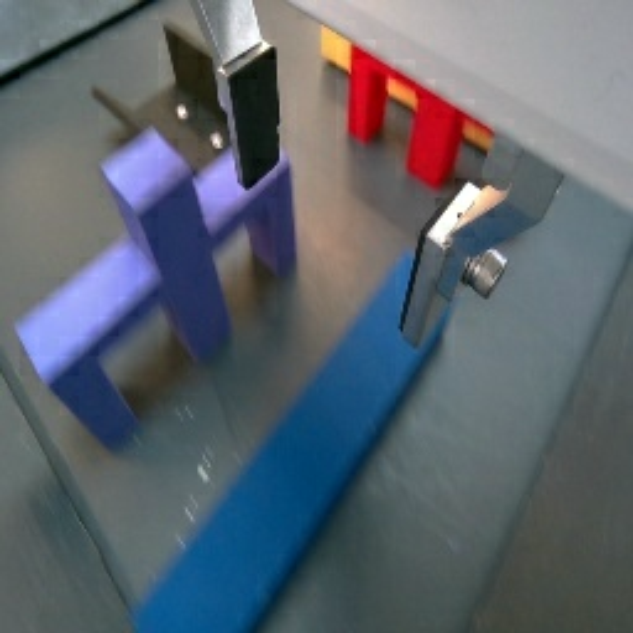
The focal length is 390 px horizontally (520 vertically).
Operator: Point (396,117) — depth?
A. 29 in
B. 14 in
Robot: B
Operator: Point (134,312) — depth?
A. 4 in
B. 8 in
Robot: B
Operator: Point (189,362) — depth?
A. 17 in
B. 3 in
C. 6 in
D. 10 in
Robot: D
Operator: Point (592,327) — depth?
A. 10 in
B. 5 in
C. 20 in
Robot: A
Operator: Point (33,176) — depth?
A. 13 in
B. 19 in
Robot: A
